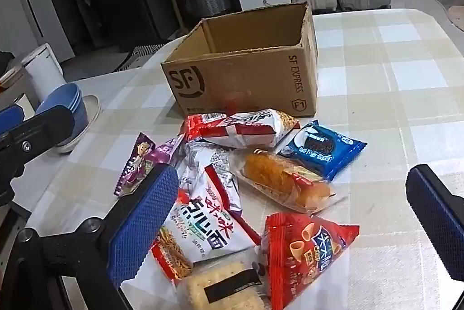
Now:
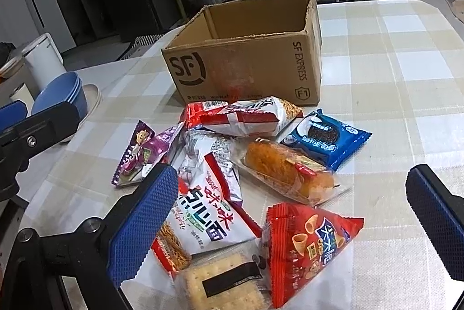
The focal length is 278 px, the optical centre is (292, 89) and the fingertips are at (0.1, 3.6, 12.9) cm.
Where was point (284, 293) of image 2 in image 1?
[283, 298]
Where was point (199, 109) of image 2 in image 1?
[198, 122]
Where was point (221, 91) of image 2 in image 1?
[219, 103]
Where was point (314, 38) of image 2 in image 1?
[310, 50]
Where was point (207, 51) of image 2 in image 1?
[205, 65]
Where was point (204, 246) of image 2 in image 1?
[205, 254]
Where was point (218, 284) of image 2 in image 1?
[219, 290]
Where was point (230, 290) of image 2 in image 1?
[231, 296]
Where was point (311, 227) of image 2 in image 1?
[308, 234]
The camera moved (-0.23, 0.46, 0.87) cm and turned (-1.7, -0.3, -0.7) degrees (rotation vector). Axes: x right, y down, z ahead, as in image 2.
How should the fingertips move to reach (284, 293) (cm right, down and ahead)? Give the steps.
Same point in image 1: (283, 298)
Lens distortion: too large to triangulate
Depth by eye ≈ 16.2 cm
Right of the camera ≈ -0.5 cm
Down from the camera ≈ 14.8 cm
From the fingertips = (right, down, depth) − fingertips = (-0.5, 14.8, 16.2) − (0.1, 3.6, 12.9) = (-0.6, 11.2, 3.3) cm
If I closed now, would that point be between the fingertips? no
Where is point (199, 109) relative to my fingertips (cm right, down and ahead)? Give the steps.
Same point in image 1: (198, 122)
Lens distortion: small
With the camera's turn undone = (198, 122) rotated by (1.7, 0.3, 0.7) degrees = (200, 112)
Shift in y = 112 − 109 = 3 px, too small to triangulate
Depth by eye ≈ 32.3 cm
Right of the camera ≈ -11.3 cm
Down from the camera ≈ 2.5 cm
From the fingertips = (right, down, depth) − fingertips = (-11.3, 2.5, 32.3) − (0.1, 3.6, 12.9) = (-11.4, -1.1, 19.4) cm
If I closed now, would that point be between the fingertips? no
